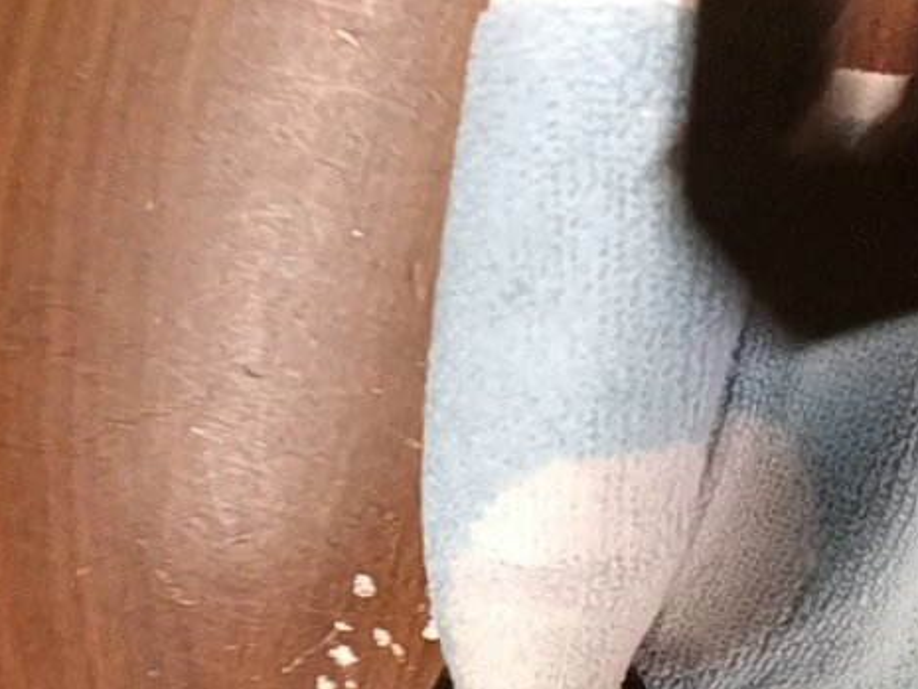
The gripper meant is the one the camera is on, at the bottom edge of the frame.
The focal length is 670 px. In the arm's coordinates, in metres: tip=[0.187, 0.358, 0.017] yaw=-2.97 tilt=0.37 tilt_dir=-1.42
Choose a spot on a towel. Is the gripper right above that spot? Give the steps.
Towel: pixel (859, 549)
Going straight down, the gripper lands at: (539, 666)
Gap right in the image ≈ 0.050 m
Gap up in the image ≈ 0.017 m
Image right, in the arm's axes = (cos(yaw), sin(yaw)) = (cos(-2.97), sin(-2.97)) = (-0.985, -0.171)
Image up, in the arm's axes = (-sin(yaw), cos(yaw)) = (0.171, -0.985)
Move = gap right * image right + gap up * image up = 0.050 * (-0.985, -0.171) + 0.017 * (0.171, -0.985) = (-0.046, -0.025) m
New position = tip + move = (0.187, 0.358) + (-0.046, -0.025) = (0.141, 0.333) m
Length of the move = sqrt((-0.046)^2 + (-0.025)^2) = 0.052 m
Lined up (within 0.02 m)? 0.052 >= 0.02, so no
